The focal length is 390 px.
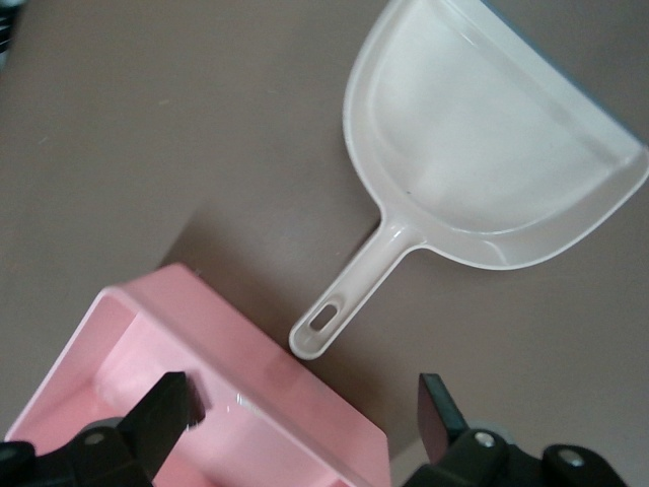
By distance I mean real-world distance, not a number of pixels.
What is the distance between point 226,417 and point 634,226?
45.0cm

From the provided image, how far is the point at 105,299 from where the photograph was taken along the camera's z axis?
0.329 m

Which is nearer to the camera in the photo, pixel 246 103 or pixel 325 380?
pixel 246 103

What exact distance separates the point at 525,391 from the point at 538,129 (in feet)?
0.810

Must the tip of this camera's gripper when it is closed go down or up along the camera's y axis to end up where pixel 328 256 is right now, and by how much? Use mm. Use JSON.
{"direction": "up", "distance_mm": 54}

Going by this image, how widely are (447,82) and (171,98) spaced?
9.65 inches

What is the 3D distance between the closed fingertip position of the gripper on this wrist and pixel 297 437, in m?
0.185

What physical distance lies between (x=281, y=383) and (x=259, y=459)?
0.168 metres

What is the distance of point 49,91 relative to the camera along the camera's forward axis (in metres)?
0.380

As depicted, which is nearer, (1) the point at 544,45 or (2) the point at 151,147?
(1) the point at 544,45

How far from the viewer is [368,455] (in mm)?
364

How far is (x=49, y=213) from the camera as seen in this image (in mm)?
418

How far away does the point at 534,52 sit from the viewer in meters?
0.299

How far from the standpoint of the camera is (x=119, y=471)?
0.281 feet

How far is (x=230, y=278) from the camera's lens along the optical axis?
0.402m

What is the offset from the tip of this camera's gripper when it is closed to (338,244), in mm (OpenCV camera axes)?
(20, -66, 209)

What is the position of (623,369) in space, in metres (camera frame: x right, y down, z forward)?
(0.274, 0.113, 0.361)

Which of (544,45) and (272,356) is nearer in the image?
(544,45)

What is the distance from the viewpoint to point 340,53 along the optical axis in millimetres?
327

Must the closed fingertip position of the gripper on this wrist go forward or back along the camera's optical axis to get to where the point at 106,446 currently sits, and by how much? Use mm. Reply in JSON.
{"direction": "back", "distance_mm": 63}

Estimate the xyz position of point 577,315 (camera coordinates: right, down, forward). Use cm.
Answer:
(22.7, 6.1, 35.4)

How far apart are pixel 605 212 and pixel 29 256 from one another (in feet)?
1.887

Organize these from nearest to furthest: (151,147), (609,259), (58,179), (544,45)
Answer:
(544,45) < (609,259) < (151,147) < (58,179)

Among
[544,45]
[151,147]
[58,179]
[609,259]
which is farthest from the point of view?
[58,179]

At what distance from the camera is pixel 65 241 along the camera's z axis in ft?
1.394

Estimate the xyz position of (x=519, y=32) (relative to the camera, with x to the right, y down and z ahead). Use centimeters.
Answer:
(14.7, -16.4, 29.8)

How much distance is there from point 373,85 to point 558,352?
296mm
